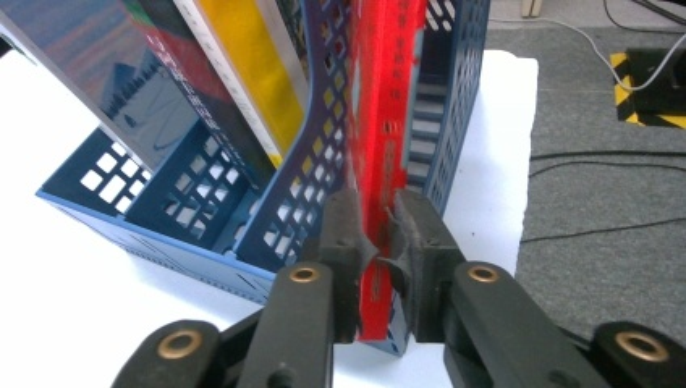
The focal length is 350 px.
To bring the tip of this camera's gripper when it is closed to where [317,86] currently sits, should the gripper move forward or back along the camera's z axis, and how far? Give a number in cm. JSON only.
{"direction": "forward", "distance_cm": 10.3}

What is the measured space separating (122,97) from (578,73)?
4.483 ft

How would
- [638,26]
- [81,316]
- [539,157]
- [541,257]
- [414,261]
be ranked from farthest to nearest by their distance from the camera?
1. [638,26]
2. [539,157]
3. [541,257]
4. [81,316]
5. [414,261]

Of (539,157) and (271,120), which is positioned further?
(539,157)

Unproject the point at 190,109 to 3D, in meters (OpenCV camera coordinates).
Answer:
(-0.132, -0.074, 0.303)

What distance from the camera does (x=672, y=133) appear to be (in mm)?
990

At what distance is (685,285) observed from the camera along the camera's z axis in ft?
2.57

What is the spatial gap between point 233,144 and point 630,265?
973 mm

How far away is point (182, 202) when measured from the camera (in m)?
0.25

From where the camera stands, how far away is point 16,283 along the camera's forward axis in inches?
12.26

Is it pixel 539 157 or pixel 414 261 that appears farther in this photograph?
pixel 539 157

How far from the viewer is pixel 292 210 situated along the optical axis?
0.22 metres

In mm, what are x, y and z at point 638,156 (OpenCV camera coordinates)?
(825, -106, 972)

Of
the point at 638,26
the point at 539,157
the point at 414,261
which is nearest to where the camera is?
the point at 414,261

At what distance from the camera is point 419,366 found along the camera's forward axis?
0.21m

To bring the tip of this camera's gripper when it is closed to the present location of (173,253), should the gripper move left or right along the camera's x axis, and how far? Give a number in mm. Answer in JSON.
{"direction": "left", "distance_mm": 107}

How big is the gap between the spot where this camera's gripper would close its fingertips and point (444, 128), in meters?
0.10

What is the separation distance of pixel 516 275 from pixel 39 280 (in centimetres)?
89.7

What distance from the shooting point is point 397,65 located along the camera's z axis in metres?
0.09

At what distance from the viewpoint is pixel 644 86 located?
3.482 feet

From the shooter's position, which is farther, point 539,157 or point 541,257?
point 539,157

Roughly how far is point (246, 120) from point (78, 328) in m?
0.21

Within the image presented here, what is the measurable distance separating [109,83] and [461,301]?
10.71 inches

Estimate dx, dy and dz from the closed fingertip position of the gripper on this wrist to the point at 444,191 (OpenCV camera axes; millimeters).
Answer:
(61, -8, 129)

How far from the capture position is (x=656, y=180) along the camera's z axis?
92.7 cm

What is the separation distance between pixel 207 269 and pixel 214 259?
37 millimetres

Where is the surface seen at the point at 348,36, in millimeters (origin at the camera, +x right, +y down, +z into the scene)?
(4, -102, 227)
